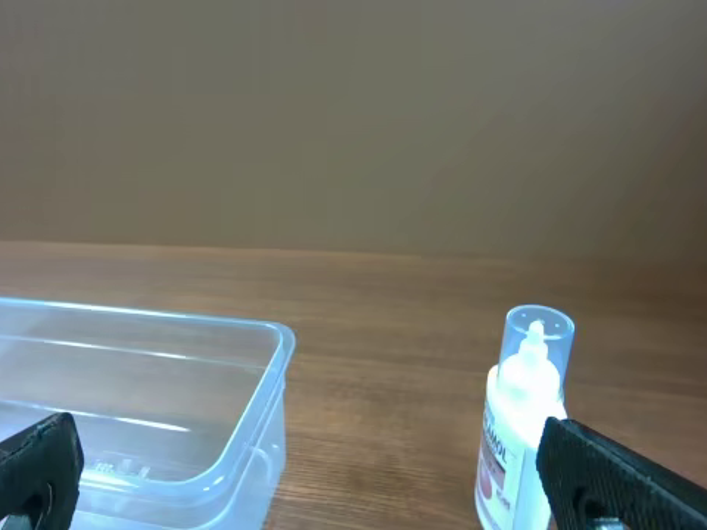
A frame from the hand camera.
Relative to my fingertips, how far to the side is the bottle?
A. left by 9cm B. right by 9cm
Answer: B.
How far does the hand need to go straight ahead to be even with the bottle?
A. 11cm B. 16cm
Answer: A.
